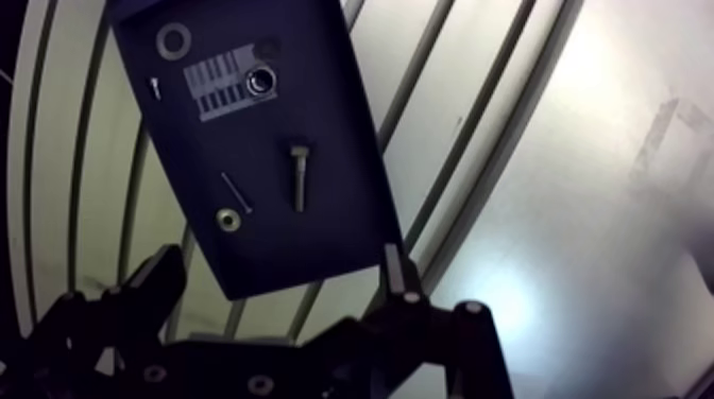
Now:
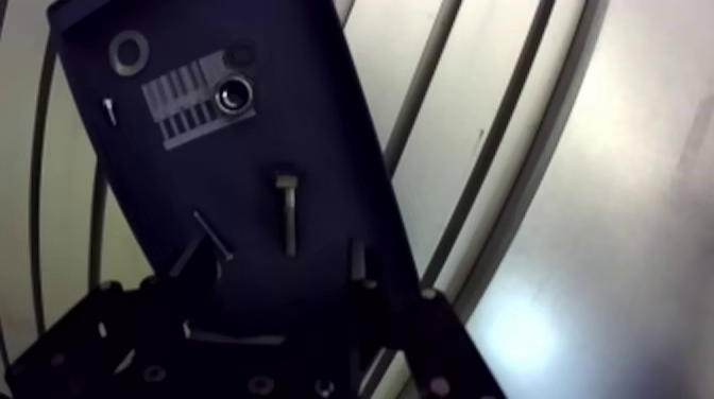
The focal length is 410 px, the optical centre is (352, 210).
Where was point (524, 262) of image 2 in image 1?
[491, 229]
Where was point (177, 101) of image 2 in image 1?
[213, 83]
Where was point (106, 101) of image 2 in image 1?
[153, 80]
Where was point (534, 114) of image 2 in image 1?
[506, 106]
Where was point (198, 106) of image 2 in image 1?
[230, 88]
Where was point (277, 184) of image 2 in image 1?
[292, 152]
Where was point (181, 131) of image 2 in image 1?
[214, 106]
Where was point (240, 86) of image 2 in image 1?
[266, 74]
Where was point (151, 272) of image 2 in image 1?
[184, 223]
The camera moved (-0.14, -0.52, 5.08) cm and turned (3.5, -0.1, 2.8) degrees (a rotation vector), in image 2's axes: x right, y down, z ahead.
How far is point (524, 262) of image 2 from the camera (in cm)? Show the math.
Match in image 1: (491, 229)
Lens distortion: too large to triangulate
Depth by eye ~ 22.6 cm
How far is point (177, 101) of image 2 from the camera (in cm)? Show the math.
Match in image 1: (213, 83)
Lens distortion: too large to triangulate
Depth by eye ~ 18.2 cm
